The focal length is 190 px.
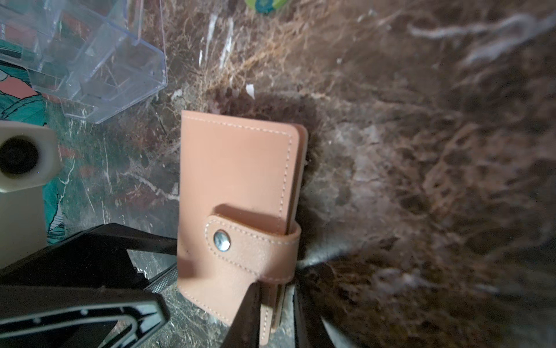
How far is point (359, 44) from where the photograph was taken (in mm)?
71

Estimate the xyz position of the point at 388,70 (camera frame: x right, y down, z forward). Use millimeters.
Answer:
(39, -35, 67)

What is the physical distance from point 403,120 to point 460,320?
6.3cm

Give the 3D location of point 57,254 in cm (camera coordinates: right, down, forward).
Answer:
(-13.7, 4.3, 12.2)

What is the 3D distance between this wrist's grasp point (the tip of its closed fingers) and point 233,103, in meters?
0.096

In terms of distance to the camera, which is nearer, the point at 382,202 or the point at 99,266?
the point at 382,202

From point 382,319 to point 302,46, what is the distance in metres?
0.109

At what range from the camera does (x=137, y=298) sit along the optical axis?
93mm

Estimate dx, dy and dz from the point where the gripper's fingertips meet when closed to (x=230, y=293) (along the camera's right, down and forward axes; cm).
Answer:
(-2.2, 0.3, 0.5)

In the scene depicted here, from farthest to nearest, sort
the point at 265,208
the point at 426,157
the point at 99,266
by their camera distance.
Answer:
1. the point at 99,266
2. the point at 265,208
3. the point at 426,157

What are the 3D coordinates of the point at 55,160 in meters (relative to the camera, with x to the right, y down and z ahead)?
(-0.141, -0.013, 0.125)

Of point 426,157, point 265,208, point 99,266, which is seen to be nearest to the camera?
point 426,157

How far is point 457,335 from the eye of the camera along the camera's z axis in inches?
2.47

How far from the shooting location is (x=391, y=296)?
73 millimetres

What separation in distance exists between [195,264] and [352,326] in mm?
84

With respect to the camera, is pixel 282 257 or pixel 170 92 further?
pixel 170 92

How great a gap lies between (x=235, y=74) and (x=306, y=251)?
9.5cm

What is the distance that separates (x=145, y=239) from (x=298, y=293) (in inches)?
4.71

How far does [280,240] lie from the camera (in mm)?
79

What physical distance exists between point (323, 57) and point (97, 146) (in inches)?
13.20

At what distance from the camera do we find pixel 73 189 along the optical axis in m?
0.409

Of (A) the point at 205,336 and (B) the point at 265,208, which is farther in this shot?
(A) the point at 205,336

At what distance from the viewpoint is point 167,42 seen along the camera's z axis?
0.144m

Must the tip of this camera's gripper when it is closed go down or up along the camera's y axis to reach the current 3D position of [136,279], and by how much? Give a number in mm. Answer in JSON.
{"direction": "down", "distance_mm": 22}

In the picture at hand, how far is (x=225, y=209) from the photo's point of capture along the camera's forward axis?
0.093 m

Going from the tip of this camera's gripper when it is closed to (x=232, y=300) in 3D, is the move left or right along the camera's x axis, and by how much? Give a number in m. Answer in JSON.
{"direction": "left", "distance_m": 0.021}

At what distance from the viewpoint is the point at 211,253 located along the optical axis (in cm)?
10.1
